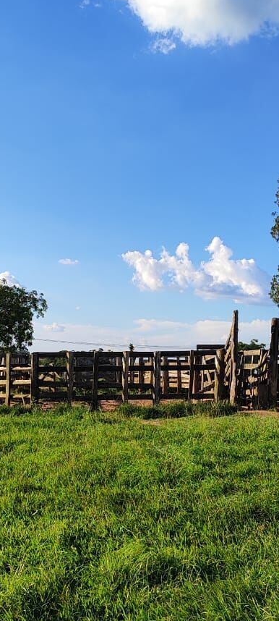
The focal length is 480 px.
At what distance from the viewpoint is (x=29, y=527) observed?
16.8ft

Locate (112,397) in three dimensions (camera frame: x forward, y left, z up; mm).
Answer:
(18141, 1045, -3413)

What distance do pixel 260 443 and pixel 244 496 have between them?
2.88 metres

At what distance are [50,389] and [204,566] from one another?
2052 centimetres

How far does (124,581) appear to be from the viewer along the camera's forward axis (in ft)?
12.8

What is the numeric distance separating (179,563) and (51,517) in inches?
73.2

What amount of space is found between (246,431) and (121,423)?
3.18 m

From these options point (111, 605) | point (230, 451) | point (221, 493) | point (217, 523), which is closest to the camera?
point (111, 605)

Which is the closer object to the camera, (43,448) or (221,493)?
(221,493)

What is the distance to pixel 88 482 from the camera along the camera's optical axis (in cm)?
632

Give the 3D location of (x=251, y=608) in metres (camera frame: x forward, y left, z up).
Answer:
(3.45, -0.87, -2.30)

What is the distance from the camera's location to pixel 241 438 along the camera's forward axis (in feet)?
28.6

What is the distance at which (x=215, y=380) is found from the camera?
17752mm

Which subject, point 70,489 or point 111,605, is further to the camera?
point 70,489

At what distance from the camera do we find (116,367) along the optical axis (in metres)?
17.5

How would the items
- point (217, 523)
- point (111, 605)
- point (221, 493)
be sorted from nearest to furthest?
point (111, 605), point (217, 523), point (221, 493)

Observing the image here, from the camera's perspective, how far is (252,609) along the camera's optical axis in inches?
135

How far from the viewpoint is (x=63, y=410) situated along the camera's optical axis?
13930 millimetres

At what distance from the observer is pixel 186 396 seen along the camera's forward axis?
1836cm

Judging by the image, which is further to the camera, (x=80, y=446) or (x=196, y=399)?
(x=196, y=399)

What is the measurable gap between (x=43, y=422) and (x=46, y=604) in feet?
26.1

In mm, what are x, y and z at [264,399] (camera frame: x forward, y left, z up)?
(17362, -4584, -3338)

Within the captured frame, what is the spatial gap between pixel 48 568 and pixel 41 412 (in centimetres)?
981
